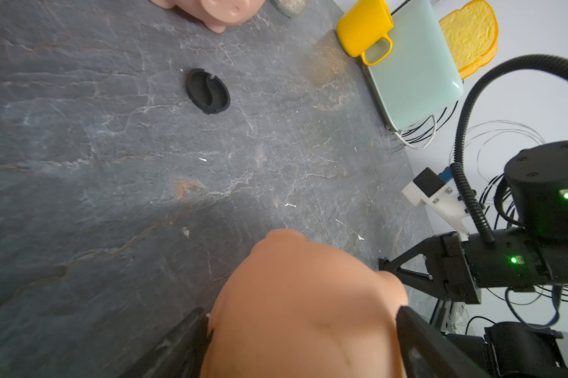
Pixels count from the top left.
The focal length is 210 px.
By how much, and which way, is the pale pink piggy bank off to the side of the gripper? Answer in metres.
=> left by 0.060
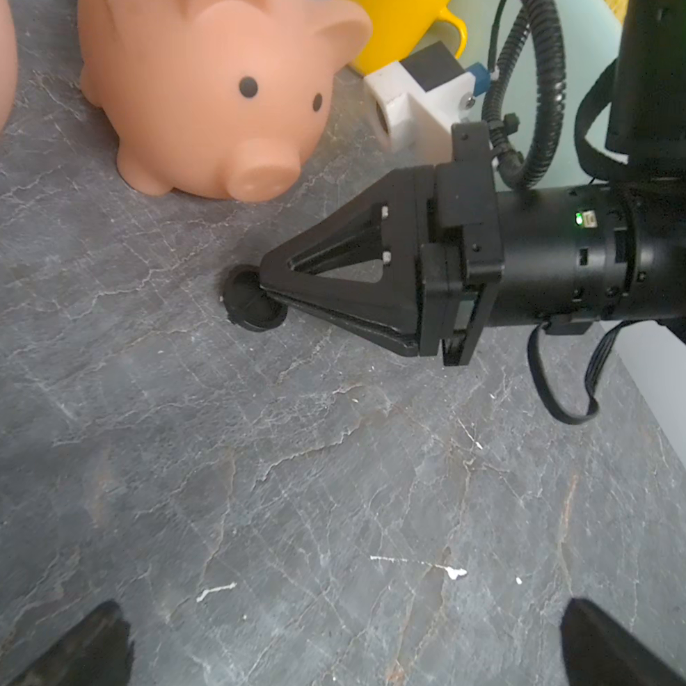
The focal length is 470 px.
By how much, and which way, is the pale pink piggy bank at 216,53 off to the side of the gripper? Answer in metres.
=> left by 0.047
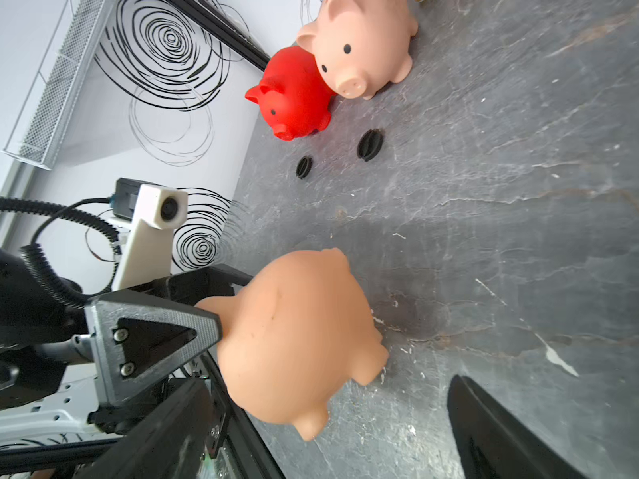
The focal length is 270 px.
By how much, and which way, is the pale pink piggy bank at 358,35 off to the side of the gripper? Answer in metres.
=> right by 0.027
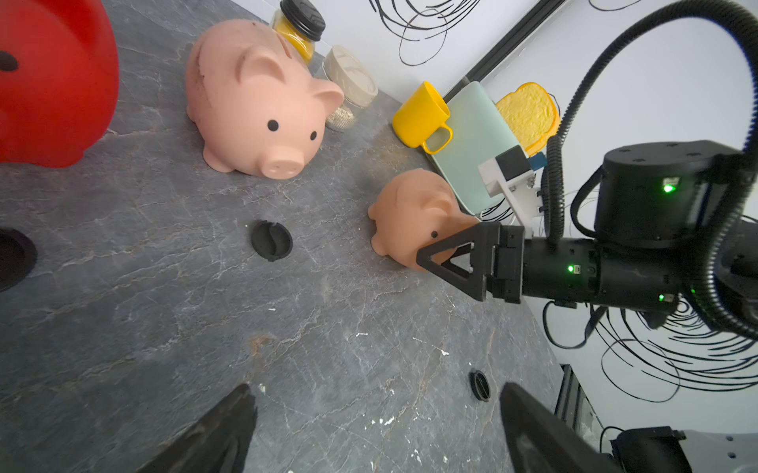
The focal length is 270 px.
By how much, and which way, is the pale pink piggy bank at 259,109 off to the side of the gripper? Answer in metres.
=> left by 0.083
